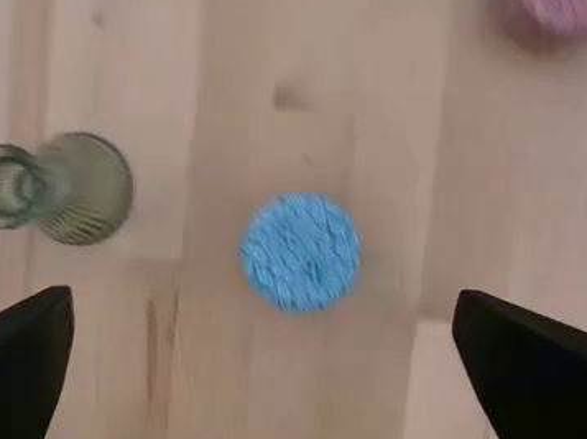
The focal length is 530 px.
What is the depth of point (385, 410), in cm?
31.3
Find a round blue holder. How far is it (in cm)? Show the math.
Location: (300, 250)
Edge pixels: (242, 253), (359, 253)
Size in the image = 359 - 242 = 117 px
True size ≈ 6.0 cm
Distance from the camera = focal length * true size / size in the image = 530 * 6.0 / 117 = 27.2 cm
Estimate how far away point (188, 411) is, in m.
0.33
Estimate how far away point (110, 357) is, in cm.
33.2
